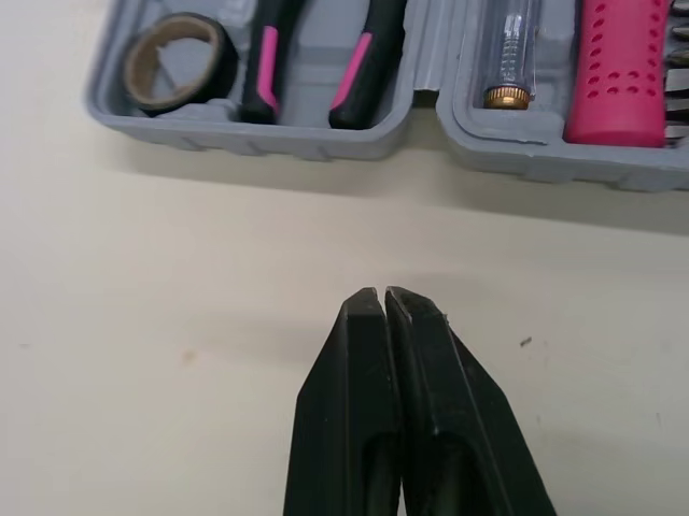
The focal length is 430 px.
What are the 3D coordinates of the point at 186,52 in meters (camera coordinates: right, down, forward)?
(-0.059, -0.077, 0.155)

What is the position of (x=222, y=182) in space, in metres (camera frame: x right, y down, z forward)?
(-0.045, -0.028, 0.153)

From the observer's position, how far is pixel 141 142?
165 mm

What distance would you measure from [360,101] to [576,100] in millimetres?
63

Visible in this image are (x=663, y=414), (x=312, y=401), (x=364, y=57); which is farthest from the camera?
(x=364, y=57)

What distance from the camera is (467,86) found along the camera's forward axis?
123 millimetres

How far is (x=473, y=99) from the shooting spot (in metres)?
0.123

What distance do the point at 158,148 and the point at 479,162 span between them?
0.119 metres

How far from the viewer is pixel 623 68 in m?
0.115

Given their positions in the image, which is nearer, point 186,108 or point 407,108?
point 407,108

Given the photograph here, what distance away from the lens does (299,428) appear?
60 mm

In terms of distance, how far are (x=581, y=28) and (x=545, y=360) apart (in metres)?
0.101

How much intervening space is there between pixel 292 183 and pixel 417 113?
4.8 cm

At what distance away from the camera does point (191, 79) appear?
153 mm

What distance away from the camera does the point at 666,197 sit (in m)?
0.120

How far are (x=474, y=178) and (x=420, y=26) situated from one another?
51mm

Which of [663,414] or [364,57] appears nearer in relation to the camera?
[663,414]

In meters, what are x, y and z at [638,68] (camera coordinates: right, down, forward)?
(0.080, -0.052, 0.114)

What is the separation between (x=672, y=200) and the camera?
12.0 cm

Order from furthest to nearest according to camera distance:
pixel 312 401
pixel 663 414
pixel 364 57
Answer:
pixel 364 57 → pixel 663 414 → pixel 312 401

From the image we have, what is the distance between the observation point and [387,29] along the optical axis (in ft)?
0.441

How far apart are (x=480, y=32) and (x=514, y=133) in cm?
3.6
